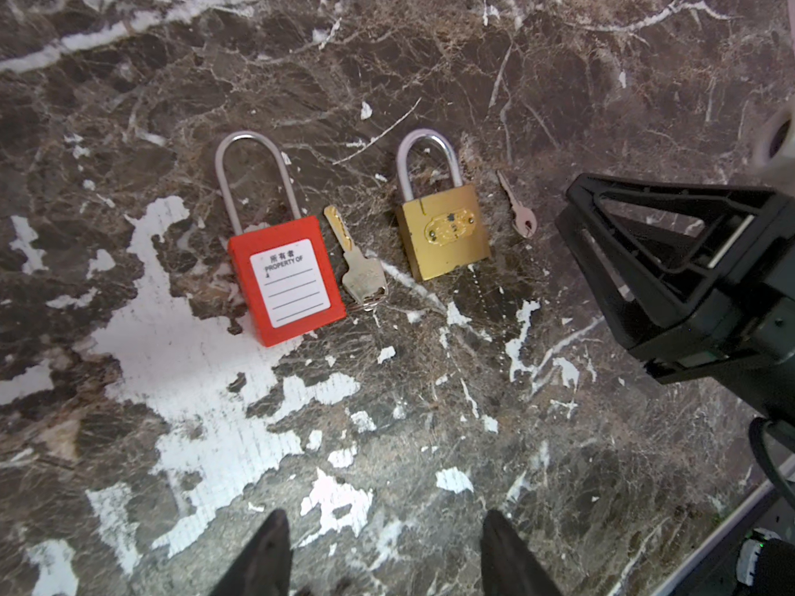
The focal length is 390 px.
To widen the gap between the red padlock at (287,282) and the brass padlock at (444,236), which way in the picture should the red padlock at (287,282) be slid, right or left?
Answer:
Left
Would moving the brass padlock at (444,236) rightward in the camera view bring it horizontally closer to the red padlock at (287,282)?
Answer:
No
